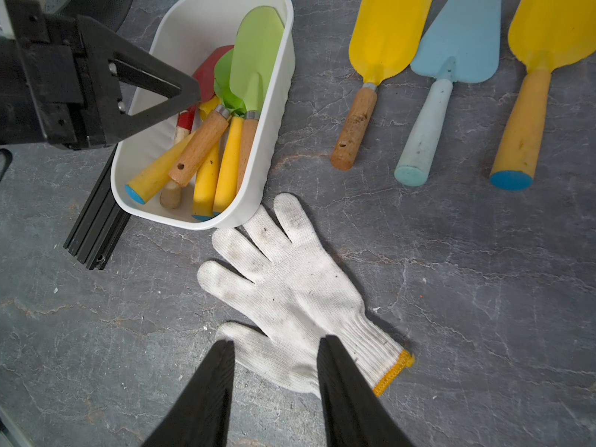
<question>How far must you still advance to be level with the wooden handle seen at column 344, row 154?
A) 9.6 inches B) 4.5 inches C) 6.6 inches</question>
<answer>C</answer>
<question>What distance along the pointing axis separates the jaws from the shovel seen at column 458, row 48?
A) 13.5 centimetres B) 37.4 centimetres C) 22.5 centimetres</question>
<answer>C</answer>
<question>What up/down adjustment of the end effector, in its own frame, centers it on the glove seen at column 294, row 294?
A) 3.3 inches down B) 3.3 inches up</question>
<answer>A</answer>
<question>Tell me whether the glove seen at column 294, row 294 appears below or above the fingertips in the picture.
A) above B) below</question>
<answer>A</answer>
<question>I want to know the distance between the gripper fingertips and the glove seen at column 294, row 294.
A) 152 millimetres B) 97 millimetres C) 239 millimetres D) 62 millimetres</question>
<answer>A</answer>
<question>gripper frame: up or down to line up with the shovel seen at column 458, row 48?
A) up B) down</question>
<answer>A</answer>
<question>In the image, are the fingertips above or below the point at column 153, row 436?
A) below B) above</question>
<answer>B</answer>
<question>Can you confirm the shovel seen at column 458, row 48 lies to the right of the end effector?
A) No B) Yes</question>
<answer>B</answer>
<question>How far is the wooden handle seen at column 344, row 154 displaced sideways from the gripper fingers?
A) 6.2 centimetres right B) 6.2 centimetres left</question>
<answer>A</answer>
